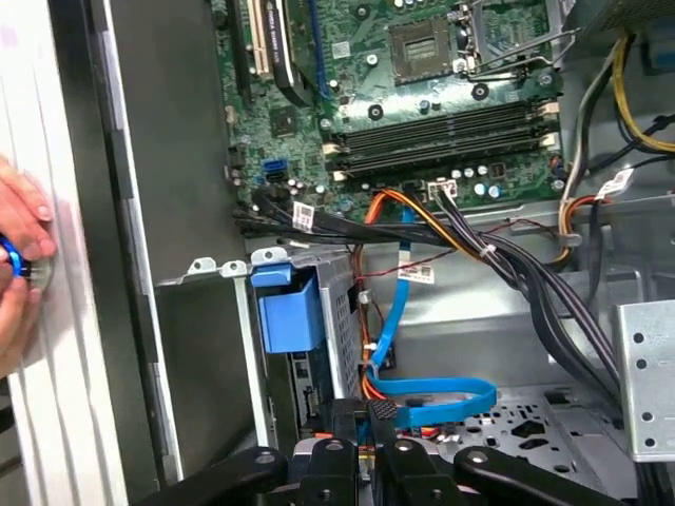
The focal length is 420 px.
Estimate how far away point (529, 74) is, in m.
0.286
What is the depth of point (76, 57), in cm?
18.4
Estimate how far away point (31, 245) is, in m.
0.377
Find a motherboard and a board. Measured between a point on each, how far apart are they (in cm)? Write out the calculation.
Motherboard: pixel (420, 97), depth ≈ 30.4 cm
Board: pixel (270, 129), depth ≈ 33.0 cm
Difference across the image ≈ 11.4 cm
Depth difference = 33.0 - 30.4 = 2.6 cm
Straight-line distance = √(difference across the image² + depth difference²) = √(11.4² + 2.6²) = 11.7 cm
